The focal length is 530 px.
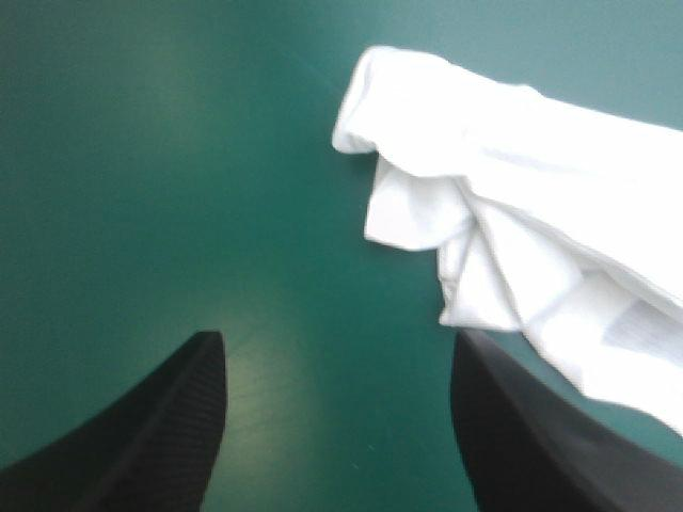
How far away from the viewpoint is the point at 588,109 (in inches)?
10.47

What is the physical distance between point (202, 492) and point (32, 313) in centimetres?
27.5

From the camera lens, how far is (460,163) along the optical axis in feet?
0.82

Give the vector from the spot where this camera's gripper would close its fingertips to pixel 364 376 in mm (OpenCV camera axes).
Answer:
(13, 48, 166)

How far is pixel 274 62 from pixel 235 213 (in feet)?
0.29

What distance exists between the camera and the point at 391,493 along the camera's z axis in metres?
0.28

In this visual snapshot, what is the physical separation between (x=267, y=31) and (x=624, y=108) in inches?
7.64

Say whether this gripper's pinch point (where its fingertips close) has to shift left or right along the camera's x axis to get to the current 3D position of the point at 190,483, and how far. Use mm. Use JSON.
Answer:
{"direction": "left", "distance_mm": 28}

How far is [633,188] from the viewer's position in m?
0.24

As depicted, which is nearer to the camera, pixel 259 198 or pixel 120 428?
pixel 120 428

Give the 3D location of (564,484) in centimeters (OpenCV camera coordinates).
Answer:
(2.8, 3.2, 6.6)

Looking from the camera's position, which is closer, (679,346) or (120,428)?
(120,428)

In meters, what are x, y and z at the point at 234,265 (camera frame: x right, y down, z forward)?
(-0.059, 0.020, 0.303)

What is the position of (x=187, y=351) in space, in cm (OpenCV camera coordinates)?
(-2.9, 2.4, 10.4)

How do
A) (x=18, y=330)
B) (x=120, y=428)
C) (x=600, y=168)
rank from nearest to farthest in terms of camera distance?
1. (x=120, y=428)
2. (x=600, y=168)
3. (x=18, y=330)

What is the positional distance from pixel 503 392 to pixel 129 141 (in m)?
0.29

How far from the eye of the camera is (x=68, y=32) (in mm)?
329

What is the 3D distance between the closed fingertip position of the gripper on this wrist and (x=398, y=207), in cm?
16.2

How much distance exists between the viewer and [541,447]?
0.241 ft

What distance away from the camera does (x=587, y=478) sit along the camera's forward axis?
6.5 centimetres

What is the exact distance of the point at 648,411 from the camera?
9.93 inches

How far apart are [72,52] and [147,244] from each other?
0.423ft

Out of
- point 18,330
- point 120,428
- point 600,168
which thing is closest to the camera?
point 120,428

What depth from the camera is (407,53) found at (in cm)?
27.3

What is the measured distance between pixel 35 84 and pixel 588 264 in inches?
13.14

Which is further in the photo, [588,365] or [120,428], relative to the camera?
[588,365]

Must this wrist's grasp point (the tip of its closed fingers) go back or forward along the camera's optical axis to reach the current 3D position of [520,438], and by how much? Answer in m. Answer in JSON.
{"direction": "back", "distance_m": 0.039}
